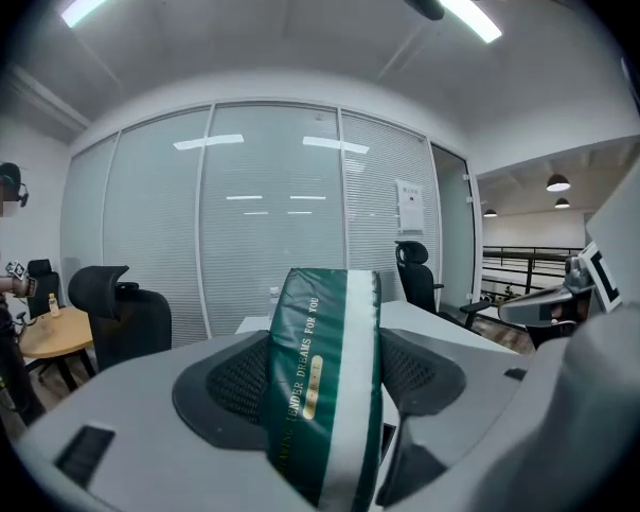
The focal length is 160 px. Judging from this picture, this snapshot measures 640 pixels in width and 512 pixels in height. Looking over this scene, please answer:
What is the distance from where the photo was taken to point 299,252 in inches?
44.87

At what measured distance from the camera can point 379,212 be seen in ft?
4.20

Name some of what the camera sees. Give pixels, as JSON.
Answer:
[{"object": "green tissue pack", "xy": [322, 389]}]

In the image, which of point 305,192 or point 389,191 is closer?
point 305,192

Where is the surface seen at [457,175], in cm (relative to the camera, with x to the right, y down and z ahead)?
(193.0, -114.0, 169.1)

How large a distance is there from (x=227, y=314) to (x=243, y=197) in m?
0.85

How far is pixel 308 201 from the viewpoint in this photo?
44.85 inches

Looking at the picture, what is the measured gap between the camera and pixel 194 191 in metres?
0.94

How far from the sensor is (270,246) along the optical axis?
1.09 metres

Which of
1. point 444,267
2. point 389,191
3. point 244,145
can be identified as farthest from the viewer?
point 444,267

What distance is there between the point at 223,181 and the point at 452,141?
2.77 m

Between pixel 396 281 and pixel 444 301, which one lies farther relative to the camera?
pixel 444 301

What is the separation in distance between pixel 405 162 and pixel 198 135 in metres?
1.86

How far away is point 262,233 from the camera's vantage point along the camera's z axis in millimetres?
1075

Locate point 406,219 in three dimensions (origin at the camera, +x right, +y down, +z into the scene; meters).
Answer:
(0.793, -0.332, 1.342)

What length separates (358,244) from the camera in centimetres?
124.4

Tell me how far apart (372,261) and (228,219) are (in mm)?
1144

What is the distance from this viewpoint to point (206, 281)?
3.262ft
